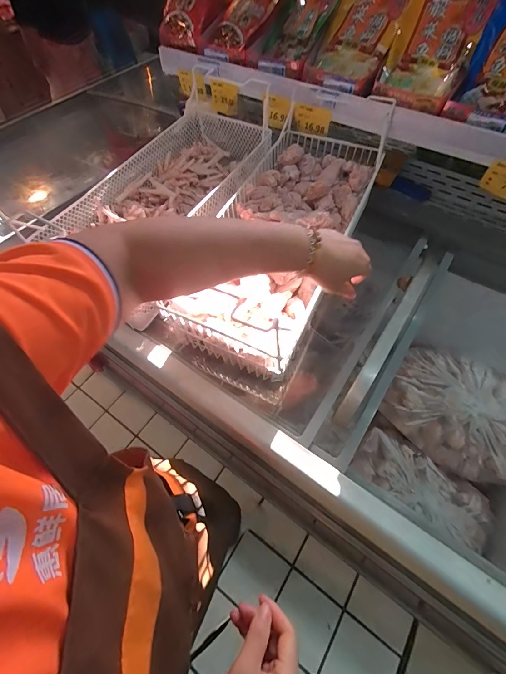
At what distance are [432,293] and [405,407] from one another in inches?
14.69

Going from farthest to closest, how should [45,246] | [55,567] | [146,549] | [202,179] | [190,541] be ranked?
[202,179], [190,541], [146,549], [45,246], [55,567]

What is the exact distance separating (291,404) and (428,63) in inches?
35.64

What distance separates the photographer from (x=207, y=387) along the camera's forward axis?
0.674 meters

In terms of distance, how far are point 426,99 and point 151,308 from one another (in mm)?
766

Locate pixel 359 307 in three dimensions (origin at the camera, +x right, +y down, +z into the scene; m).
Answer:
(0.317, -0.093, 0.943)

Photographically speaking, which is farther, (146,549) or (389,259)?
(389,259)

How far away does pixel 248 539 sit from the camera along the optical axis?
1.203 m

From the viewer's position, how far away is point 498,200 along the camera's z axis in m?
0.853

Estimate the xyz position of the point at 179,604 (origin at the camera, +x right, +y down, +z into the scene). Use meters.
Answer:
(-0.081, 0.293, 0.357)

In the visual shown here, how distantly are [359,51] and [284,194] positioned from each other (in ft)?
1.181

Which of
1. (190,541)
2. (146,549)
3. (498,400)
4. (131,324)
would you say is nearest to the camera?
(146,549)

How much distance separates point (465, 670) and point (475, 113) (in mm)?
1656

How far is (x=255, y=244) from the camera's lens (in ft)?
1.116

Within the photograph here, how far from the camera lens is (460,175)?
0.881 meters

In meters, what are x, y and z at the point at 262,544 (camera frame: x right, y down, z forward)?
(0.032, 0.762, 1.192)

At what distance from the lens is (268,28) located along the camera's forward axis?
0.794 meters

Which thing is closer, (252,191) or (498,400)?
(252,191)

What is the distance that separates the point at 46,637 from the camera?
0.592ft

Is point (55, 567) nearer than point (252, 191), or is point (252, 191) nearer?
point (55, 567)

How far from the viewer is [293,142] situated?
0.838 m

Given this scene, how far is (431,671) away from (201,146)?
1897 mm

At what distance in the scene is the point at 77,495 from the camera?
0.221 metres
